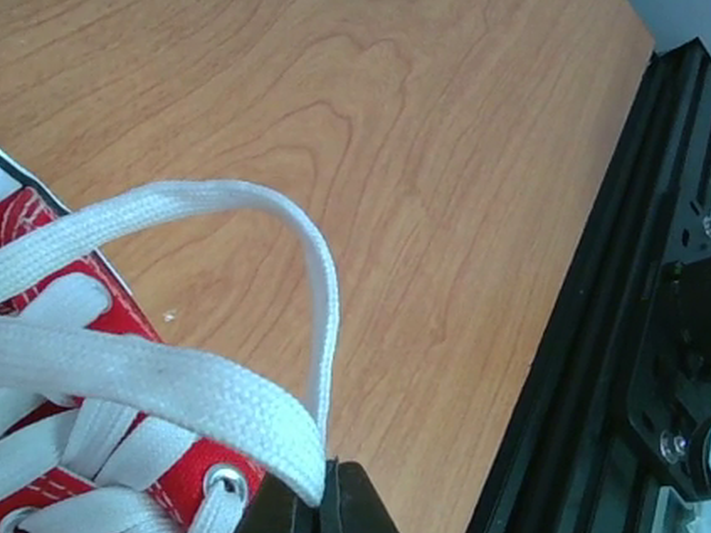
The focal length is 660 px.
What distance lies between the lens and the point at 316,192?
24.4cm

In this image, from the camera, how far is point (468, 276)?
28.5 cm

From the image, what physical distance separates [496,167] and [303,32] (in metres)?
0.117

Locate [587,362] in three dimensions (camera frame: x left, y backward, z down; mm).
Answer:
(-112, -327, 47)

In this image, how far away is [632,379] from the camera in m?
0.322

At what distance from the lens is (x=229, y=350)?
0.200 metres

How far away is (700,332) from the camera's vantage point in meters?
0.351

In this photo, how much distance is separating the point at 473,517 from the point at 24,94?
0.699 ft

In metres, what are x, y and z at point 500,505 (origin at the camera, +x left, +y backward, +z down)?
(-0.057, -0.265, 0.095)

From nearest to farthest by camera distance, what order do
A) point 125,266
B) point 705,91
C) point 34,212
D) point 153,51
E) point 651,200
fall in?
point 34,212 < point 125,266 < point 153,51 < point 651,200 < point 705,91

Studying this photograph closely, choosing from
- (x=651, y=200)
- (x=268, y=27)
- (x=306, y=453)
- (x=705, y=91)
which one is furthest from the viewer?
(x=705, y=91)

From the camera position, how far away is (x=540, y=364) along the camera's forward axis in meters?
0.304

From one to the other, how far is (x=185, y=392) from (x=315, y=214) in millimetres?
162

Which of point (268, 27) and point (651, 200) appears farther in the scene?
point (651, 200)

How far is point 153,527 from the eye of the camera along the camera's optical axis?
12.0cm

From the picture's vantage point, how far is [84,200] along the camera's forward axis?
18.4 cm

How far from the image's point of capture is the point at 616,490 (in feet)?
0.997

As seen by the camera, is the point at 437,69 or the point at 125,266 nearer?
the point at 125,266

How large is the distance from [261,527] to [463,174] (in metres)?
0.253

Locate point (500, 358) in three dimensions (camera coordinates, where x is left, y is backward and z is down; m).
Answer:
(-0.061, -0.282, 0.039)

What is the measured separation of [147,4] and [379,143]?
0.105m

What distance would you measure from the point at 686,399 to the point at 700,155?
0.232 meters

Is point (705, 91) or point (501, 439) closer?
point (501, 439)
